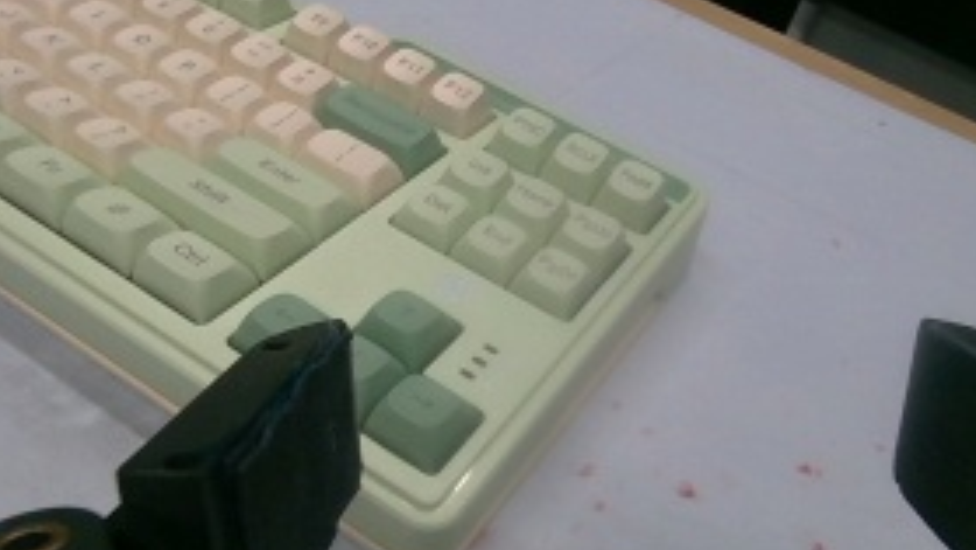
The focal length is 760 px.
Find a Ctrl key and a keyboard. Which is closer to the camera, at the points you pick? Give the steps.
Ctrl key: at (190, 275), depth ≈ 17.2 cm
Keyboard: at (211, 166), depth ≈ 20.3 cm
Comparison: 17.2 < 20.3
Closer to the camera: Ctrl key
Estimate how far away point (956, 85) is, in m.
1.499
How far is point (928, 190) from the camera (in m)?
0.364
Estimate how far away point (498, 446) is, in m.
0.167
